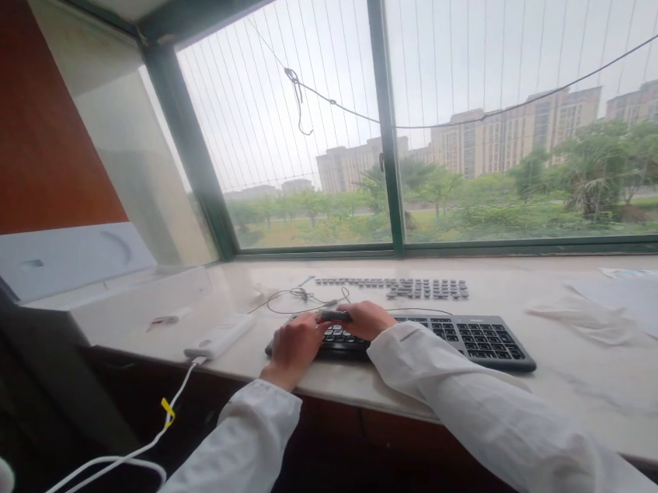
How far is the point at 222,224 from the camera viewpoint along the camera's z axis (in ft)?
4.34

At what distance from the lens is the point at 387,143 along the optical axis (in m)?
0.85

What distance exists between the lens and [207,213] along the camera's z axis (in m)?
1.30

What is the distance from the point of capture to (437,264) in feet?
2.76

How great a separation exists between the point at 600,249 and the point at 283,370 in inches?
42.56

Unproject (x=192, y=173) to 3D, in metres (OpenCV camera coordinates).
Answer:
(-0.658, -0.461, 1.219)

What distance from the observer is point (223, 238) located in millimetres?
1334

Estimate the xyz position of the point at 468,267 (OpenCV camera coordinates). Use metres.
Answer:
(0.466, 0.091, 0.774)

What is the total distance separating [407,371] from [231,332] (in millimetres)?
381

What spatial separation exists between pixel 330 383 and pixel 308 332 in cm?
9.9

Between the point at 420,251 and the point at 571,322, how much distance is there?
22.79 inches

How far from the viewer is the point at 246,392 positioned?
316mm

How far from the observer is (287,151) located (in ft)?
11.90

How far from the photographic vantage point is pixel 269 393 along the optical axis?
12.32 inches

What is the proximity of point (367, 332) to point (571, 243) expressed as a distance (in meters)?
0.93

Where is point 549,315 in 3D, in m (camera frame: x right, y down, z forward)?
(0.420, 0.174, 0.427)

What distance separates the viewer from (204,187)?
1.25m
